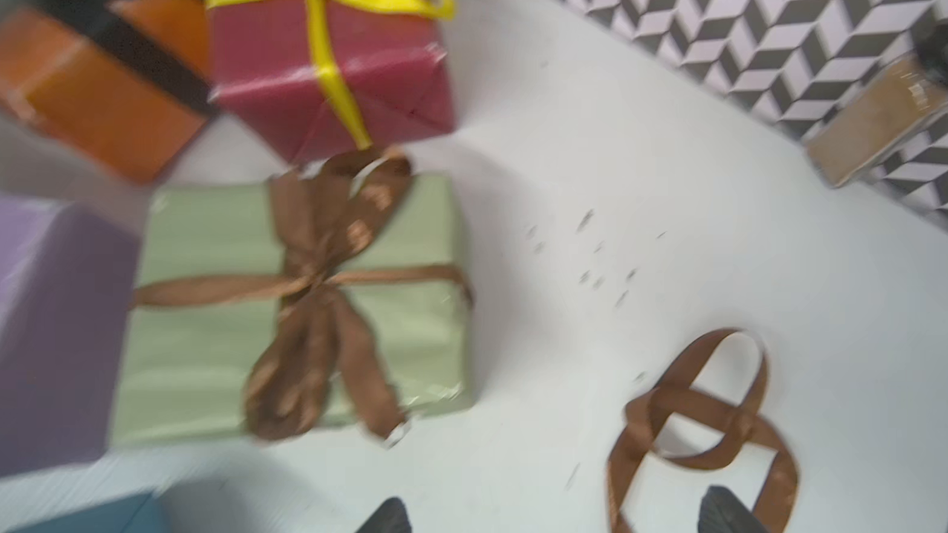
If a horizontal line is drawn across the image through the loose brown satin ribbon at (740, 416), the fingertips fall below it.
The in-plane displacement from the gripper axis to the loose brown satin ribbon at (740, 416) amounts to 6 in right and 5 in down.
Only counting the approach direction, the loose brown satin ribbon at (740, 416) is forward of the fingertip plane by 6 in.
